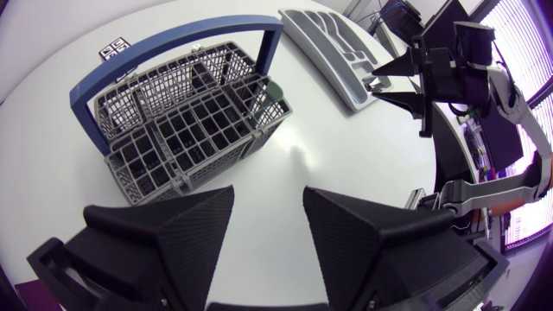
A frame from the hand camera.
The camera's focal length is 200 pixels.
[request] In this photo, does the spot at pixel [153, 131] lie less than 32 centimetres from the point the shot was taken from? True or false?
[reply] True
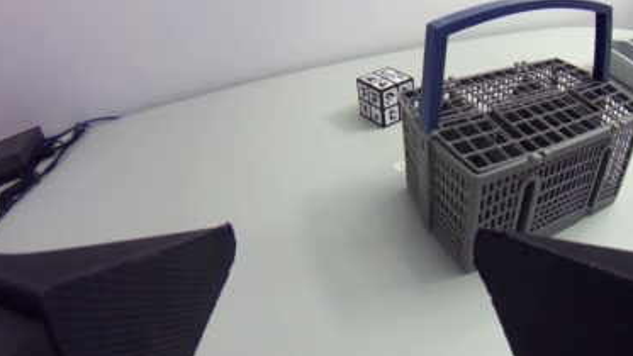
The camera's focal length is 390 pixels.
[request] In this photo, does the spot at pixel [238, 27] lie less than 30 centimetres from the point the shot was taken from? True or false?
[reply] False
